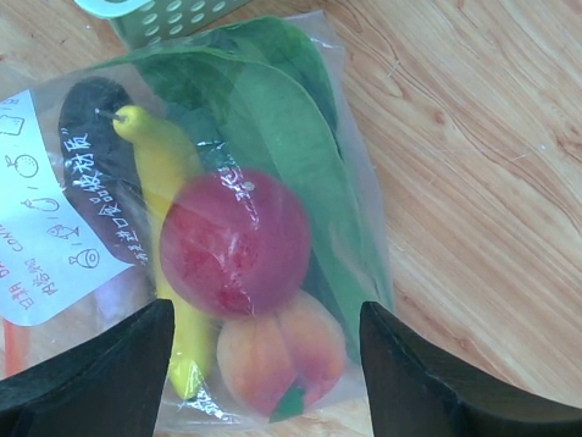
(1) What's the red fruit at pixel (236, 232)'s width?
Solution: A grasp on the red fruit at pixel (236, 232) requires a jaw opening of about 0.071 m.
(2) What's the spatial distance between the red fruit at pixel (236, 232) and the yellow banana at pixel (165, 155)?
Solution: From the red fruit at pixel (236, 232) to the yellow banana at pixel (165, 155) it is 0.054 m.
(3) Let me know the depth of the red fruit at pixel (236, 232).
Solution: The red fruit at pixel (236, 232) sits 0.214 m from the camera.
